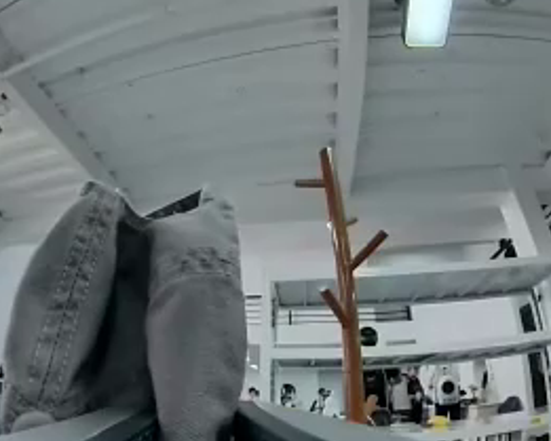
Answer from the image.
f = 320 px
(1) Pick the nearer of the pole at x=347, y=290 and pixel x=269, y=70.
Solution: The pole at x=347, y=290
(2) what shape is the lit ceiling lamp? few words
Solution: Roughly rectangular
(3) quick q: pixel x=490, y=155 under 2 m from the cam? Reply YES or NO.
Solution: NO
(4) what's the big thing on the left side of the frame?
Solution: It's a piece of grey denim-like fabric with visible stitched seams.
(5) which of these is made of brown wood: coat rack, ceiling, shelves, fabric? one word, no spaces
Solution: coatrack
